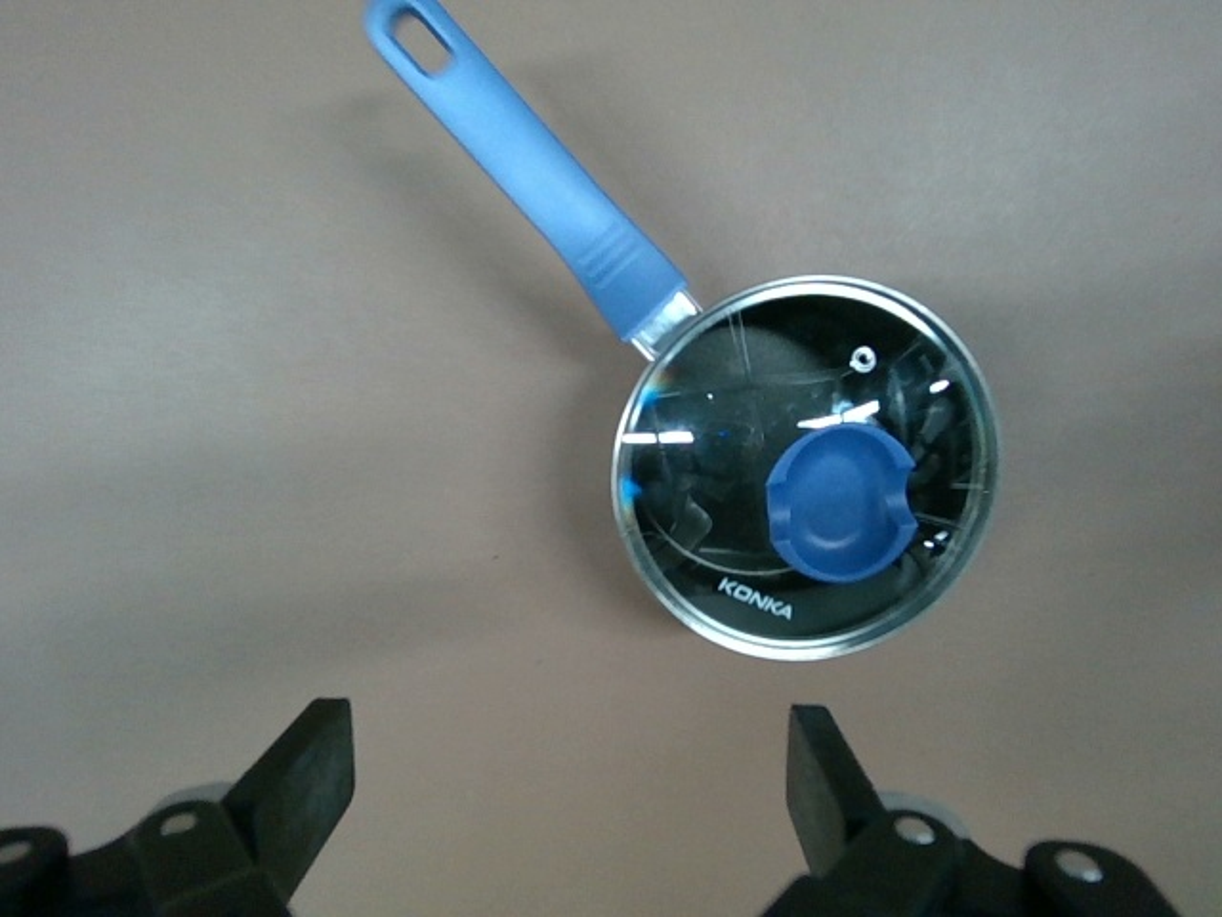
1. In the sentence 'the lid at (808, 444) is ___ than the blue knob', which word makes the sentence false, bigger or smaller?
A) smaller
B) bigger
A)
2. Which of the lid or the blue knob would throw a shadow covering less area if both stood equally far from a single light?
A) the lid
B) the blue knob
B)
